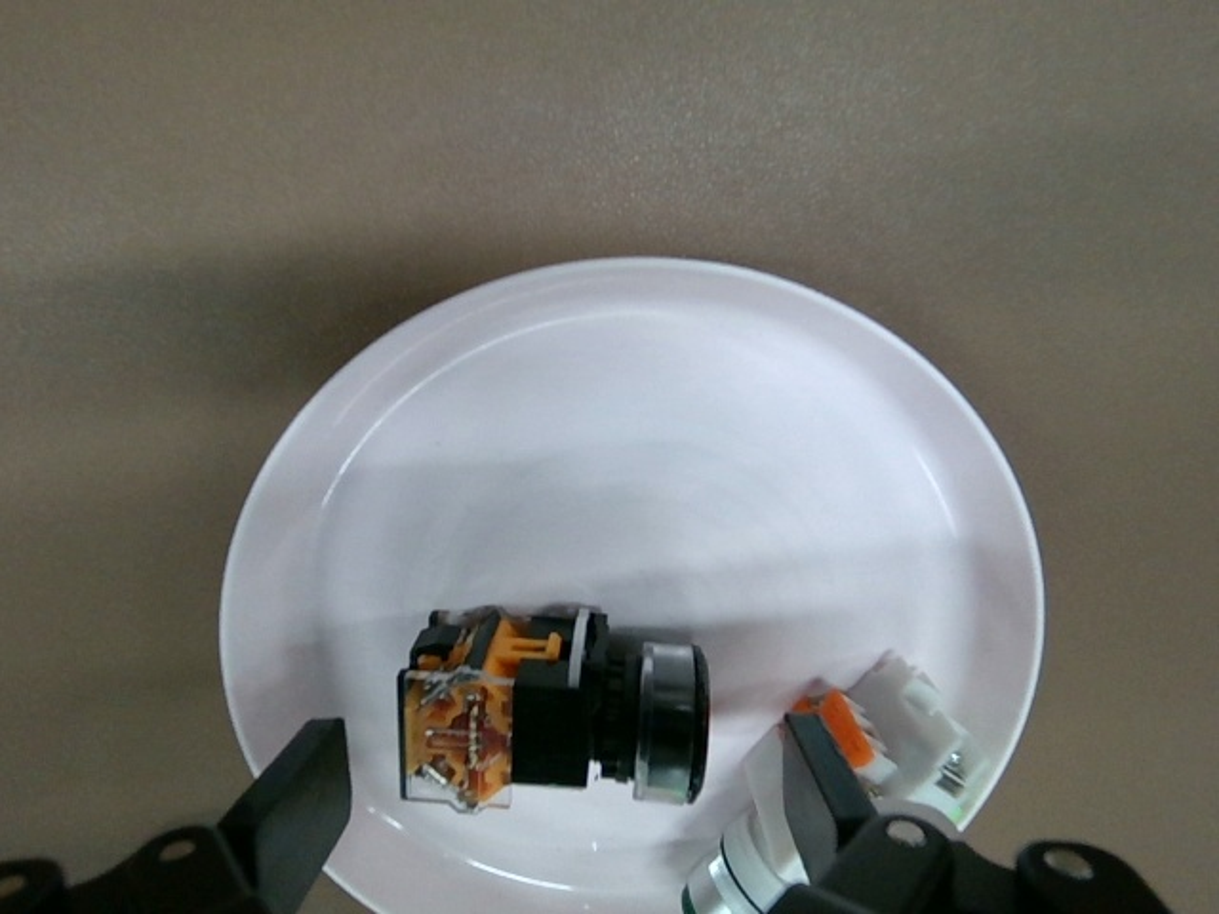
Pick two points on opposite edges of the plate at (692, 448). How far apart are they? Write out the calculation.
Physical size ≈ 17.7 cm
Edges: (236, 725), (994, 443)
Apparent size = √((994 − 236)² + (725 − 443)²) = 809 px
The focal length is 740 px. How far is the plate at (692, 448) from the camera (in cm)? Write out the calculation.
Depth = focal length × physical size ÷ apparent size = 740 × 17.7 ÷ 809 = 16.2 cm
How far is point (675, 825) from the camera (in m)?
0.20
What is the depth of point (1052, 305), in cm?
16.4
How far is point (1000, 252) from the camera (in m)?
0.16
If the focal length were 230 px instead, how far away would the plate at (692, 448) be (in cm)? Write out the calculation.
Depth = focal length × physical size ÷ apparent size = 230 × 17.7 ÷ 809 = 5.0 cm
